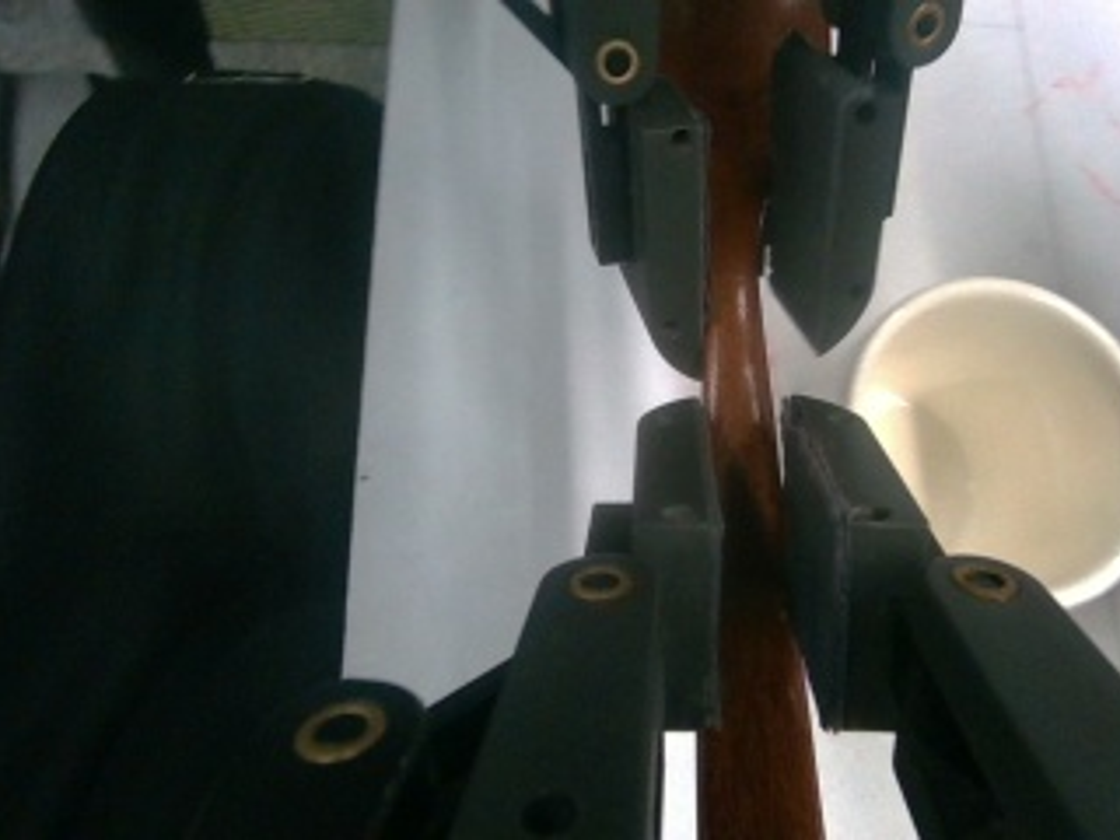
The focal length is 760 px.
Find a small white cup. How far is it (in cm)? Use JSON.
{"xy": [1002, 397], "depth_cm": 17.4}
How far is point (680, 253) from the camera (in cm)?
10.8
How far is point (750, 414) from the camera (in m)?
0.10
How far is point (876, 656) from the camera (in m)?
0.07
